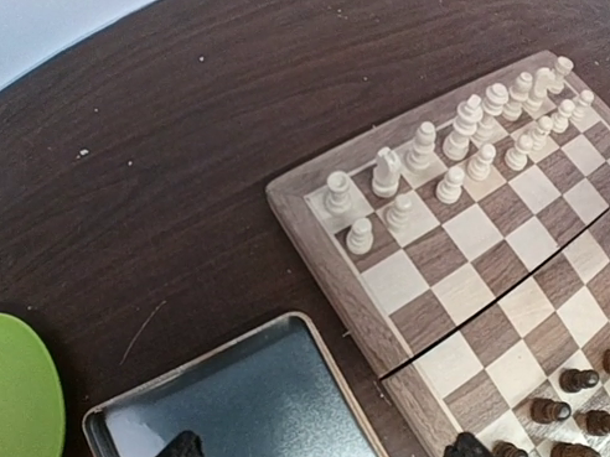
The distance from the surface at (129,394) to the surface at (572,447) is 0.270 metres.
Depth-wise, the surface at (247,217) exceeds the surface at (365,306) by 0.058 metres.
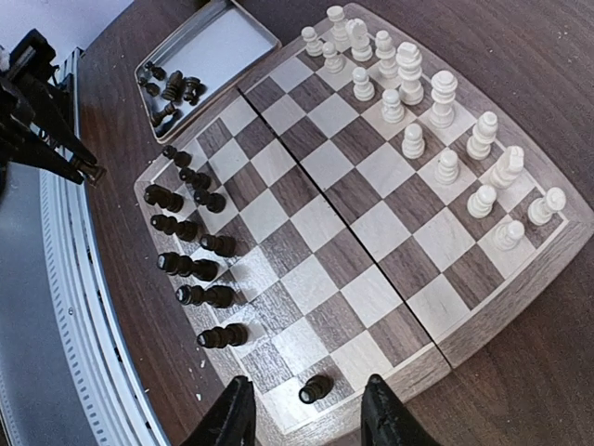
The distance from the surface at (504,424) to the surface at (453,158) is 0.189 metres.
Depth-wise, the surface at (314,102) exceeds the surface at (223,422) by 0.173 metres.
